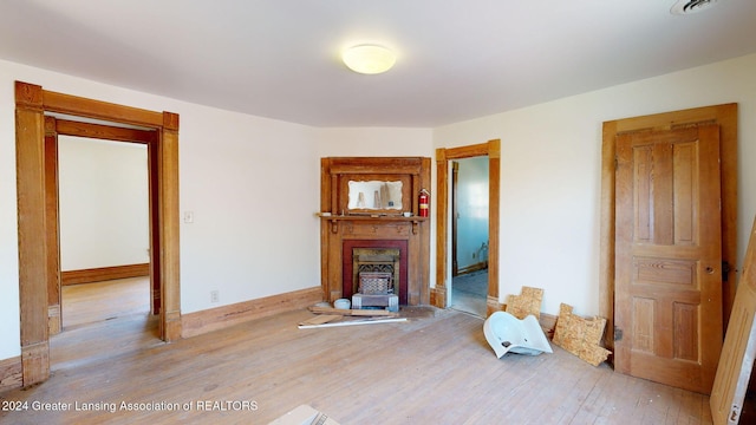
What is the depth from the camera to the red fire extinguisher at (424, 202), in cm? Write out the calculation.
Edges: (424, 188), (423, 217)
True span across the line of sight ≈ 37.4 cm
Span in pixels = √((424 - 423)² + (217 - 188)²) = 29 px
Focal length ≈ 320 px
Distance from the camera = focal length × true span / span in pixels = 320 × 37.4 / 29 = 412.7 cm
